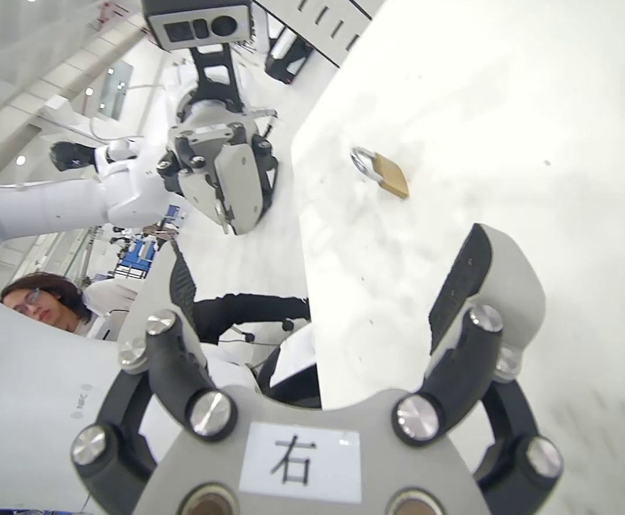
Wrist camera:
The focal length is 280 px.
### Does the brass padlock located at (x=384, y=174) fall at a range of less than 10cm from the camera?
(a) No
(b) Yes
a

### i need the depth for pixel (x=587, y=104)
(a) 6.6cm
(b) 15.2cm
(c) 10.1cm
b

### Find the distance between pixel (x=593, y=421) and the camera.
(a) 59.1cm
(b) 12.6cm
(c) 21.1cm
(d) 35.3cm
b

### Which sits further from the lens, pixel (x=21, y=346) or pixel (x=60, y=120)?
(a) pixel (x=60, y=120)
(b) pixel (x=21, y=346)
a

### Is distance camera to pixel (x=70, y=257) smaller than 270cm?
(a) Yes
(b) No
b

